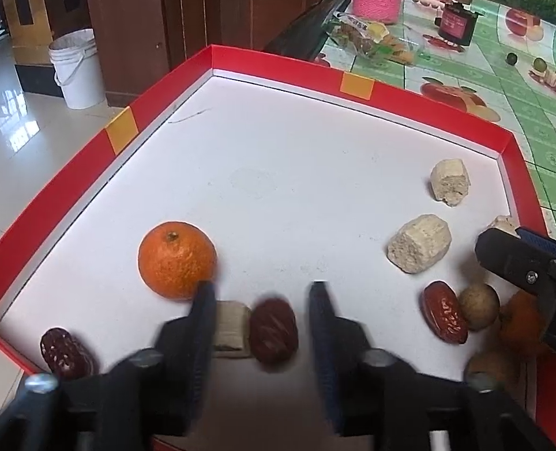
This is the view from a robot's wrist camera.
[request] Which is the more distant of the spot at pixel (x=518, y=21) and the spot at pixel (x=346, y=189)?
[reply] spot at pixel (x=518, y=21)
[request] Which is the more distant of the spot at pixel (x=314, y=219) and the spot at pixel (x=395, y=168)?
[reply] spot at pixel (x=395, y=168)
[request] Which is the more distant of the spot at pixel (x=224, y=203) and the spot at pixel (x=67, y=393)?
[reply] spot at pixel (x=224, y=203)
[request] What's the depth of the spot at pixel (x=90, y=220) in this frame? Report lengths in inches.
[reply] 6.7
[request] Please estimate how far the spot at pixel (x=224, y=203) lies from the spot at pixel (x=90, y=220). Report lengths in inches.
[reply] 2.9
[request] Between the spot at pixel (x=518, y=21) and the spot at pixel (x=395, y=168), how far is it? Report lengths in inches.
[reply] 23.3
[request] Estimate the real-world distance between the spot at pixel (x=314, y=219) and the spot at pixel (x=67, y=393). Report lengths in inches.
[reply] 5.8
